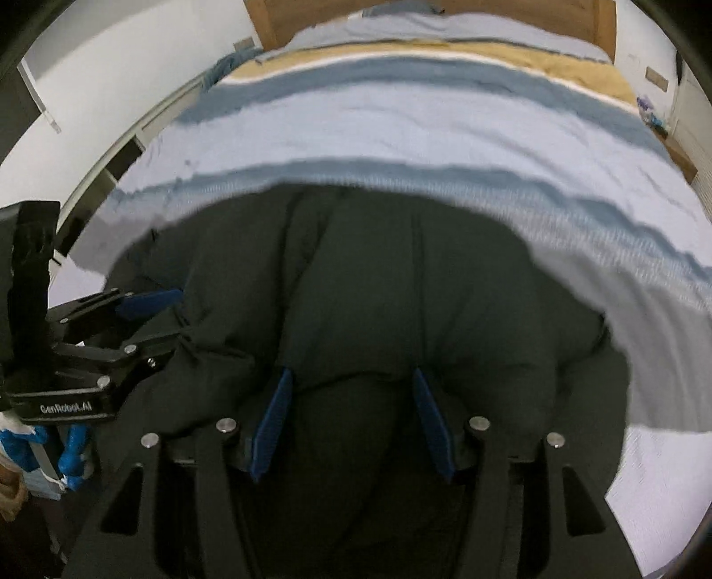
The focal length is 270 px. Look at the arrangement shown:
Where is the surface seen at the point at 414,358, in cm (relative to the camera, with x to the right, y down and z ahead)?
(2.7, 2.6, 11.9)

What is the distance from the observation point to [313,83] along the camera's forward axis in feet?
1.782

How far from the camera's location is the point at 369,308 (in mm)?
126

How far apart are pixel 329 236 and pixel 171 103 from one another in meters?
1.761

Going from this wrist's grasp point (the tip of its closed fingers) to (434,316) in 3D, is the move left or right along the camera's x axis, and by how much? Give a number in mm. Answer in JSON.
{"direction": "right", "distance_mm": 37}

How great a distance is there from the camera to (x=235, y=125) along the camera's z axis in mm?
513

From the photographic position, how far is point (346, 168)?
0.325m

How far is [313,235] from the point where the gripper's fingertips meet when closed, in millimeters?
80

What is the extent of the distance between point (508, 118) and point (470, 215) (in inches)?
13.84

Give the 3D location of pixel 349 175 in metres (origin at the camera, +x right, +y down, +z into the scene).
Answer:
(-0.006, -0.155, 0.317)

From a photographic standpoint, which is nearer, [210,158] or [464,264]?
[464,264]

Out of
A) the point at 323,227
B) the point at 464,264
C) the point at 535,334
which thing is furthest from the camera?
the point at 323,227

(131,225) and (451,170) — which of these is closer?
(451,170)

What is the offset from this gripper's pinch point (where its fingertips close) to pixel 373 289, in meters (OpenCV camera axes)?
(0.008, -0.042, 0.001)

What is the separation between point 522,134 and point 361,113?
26.9 centimetres

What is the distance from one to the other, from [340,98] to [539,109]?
0.401 m

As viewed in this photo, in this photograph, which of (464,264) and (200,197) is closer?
(464,264)

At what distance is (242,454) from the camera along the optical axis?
0.062m

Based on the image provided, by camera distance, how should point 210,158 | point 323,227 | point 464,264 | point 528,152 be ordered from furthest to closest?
point 210,158 → point 528,152 → point 323,227 → point 464,264

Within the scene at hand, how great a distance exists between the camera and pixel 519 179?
10.04 inches

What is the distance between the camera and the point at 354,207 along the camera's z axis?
0.159 m

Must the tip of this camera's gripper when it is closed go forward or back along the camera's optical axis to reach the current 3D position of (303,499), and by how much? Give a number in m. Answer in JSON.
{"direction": "back", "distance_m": 0.039}

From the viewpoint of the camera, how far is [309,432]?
10.5 centimetres

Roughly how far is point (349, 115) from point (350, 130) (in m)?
0.063

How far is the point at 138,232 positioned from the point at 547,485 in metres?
0.609

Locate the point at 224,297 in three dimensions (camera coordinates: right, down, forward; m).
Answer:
(-0.067, -0.002, 0.131)

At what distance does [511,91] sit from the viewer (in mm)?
380
